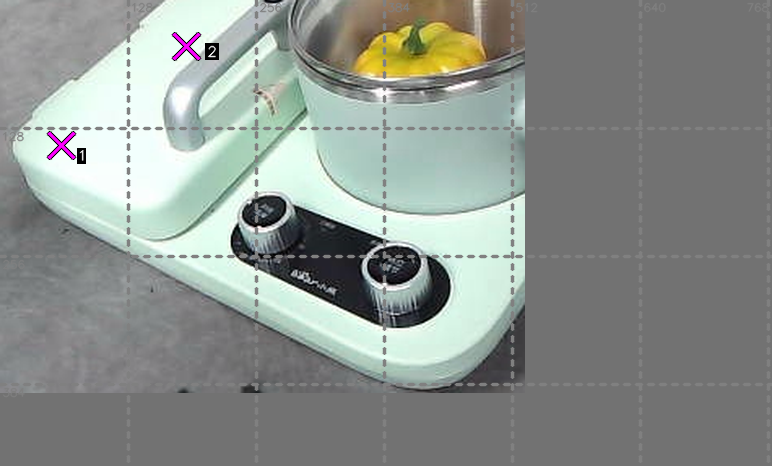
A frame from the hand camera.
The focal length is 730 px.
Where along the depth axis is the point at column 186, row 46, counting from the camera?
21.2 in

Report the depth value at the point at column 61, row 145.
19.4 in

